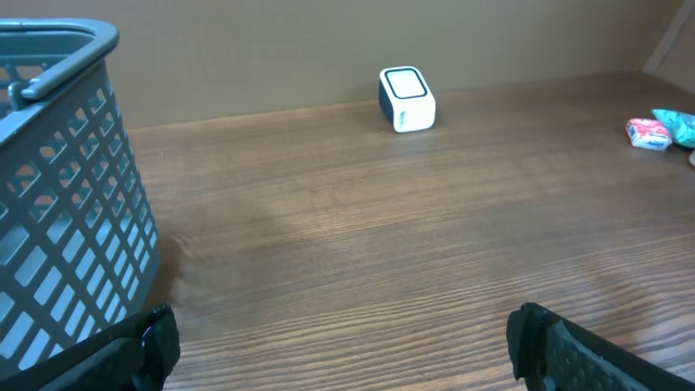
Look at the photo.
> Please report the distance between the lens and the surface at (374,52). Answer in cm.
Around 74.7 cm.
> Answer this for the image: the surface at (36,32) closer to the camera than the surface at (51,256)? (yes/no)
No.
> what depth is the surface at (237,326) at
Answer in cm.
It's 40.1 cm away.
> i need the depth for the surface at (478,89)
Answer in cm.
Its depth is about 85.4 cm.
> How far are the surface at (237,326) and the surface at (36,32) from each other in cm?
Around 35.8 cm, point to point.
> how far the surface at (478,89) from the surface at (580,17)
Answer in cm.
It's about 27.5 cm.
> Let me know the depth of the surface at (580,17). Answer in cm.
80.9 cm or so.
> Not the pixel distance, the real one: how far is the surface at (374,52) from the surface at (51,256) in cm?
Roughly 66.4 cm in a straight line.
